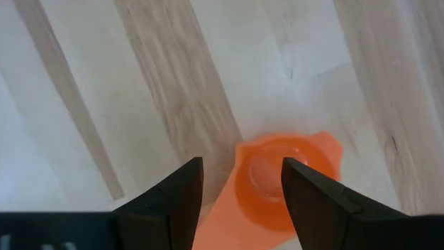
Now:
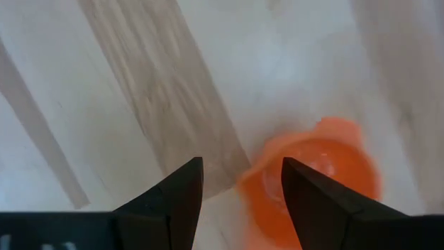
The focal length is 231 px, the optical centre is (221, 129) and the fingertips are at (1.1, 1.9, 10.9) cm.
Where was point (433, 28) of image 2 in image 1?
[420, 69]
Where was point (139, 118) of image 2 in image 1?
[168, 131]
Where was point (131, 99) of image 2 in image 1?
[162, 113]
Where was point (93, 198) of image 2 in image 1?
[127, 192]
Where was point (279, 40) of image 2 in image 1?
[287, 72]
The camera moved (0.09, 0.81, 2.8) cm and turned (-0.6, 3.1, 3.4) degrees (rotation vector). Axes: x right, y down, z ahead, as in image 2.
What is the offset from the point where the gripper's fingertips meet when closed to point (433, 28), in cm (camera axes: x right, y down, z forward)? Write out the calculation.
Match in image 1: (420, 69)
Lens distortion: small
Corrected for the turn = (420, 69) rotated by (0.6, -3.1, -3.4) degrees = (396, 58)
Shift in x = 396 - 433 = -37 px
Pixels from centre = 396 - 221 = 175 px
Depth = (focal length * move right - pixels from centre * move ahead) / shift = (231 * 0.09 - 175 * 2.8) / (-37) = (20.79 - 490) / (-37) = -469.21 / (-37) = 12.7 cm
Right of the camera ≈ 11.8 cm
Down from the camera ≈ -5.6 cm
Offset = (right, down, depth) - fingertips = (11.8, -5.6, 12.7) - (1.1, 1.9, 10.9) = (10.7, -7.5, 1.8) cm
Between the fingers? no
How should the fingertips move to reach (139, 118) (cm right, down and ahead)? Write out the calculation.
Match in image 1: (168, 131)
Lens distortion: small
Corrected for the turn = (168, 131) rotated by (0.6, -3.1, -3.4) degrees = (155, 132)
Shift in x = 155 - 139 = 16 px
Pixels from centre = 155 - 221 = -66 px
Depth = (focal length * move right - pixels from centre * move ahead) / shift = (231 * 0.09 - (-66) * 2.8) / 16 = (20.79 - (-184.8)) / 16 = 205.59 / 16 = 12.8 cm
Right of the camera = (x - centre x) * depth / focal length = (139 - 221) * 12.8 / 231 = -4.5 cm
Down from the camera = (y - centre y) * depth / focal length = (118 - 129) * 12.8 / 231 = -0.6 cm
Offset = (right, down, depth) - fingertips = (-4.5, -0.6, 12.8) - (1.1, 1.9, 10.9) = (-5.6, -2.5, 1.9) cm
Between the fingers? no
